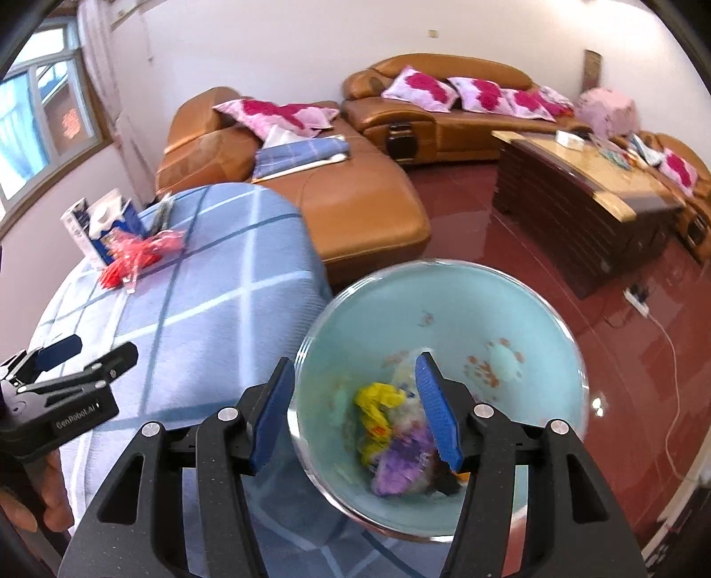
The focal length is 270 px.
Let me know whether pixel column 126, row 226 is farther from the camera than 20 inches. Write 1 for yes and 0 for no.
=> 0
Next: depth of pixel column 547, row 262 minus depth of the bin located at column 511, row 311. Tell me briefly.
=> My estimate is 31.2 inches.
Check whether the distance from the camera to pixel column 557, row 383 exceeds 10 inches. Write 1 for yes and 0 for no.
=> 0
